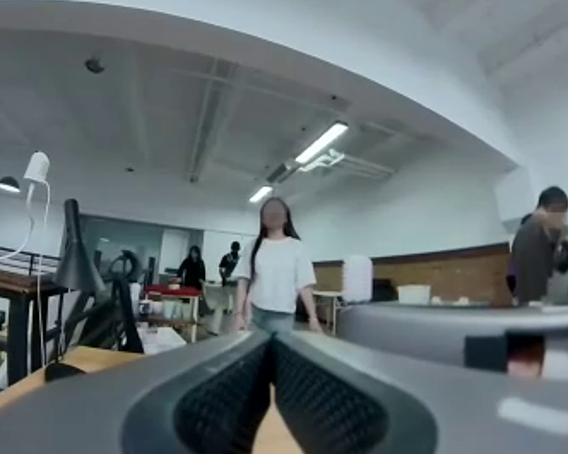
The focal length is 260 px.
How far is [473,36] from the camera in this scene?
1.936 meters

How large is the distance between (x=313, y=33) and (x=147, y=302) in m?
2.045

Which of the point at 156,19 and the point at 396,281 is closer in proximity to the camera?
the point at 156,19

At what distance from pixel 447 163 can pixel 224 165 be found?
414.8 centimetres

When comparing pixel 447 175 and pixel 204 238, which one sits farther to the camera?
pixel 204 238

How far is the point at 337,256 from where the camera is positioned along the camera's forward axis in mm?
5214

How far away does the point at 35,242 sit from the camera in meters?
3.905

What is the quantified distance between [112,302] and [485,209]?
3.957m

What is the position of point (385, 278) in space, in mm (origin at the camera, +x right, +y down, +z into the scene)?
(1659, 850, 4090)

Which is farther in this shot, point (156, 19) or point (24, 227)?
point (24, 227)

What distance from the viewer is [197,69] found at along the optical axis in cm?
272.5

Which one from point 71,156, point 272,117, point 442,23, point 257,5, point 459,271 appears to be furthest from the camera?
point 71,156

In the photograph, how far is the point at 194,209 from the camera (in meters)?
5.318

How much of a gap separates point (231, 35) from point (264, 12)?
10.68 inches

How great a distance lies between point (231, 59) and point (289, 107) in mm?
2516

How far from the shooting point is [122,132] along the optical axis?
3.860 meters

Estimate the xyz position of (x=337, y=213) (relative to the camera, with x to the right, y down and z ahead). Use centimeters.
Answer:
(112.8, -27.8, 533.6)

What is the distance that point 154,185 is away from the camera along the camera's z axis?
502.3cm

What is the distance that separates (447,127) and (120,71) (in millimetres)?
3618

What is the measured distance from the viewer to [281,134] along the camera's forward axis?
417.1 cm

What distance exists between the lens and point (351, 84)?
1318 millimetres

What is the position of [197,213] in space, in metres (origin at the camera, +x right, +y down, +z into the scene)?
(-1.861, -0.281, 5.347)

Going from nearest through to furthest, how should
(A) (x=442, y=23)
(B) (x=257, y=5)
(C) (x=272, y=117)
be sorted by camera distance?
1. (B) (x=257, y=5)
2. (A) (x=442, y=23)
3. (C) (x=272, y=117)
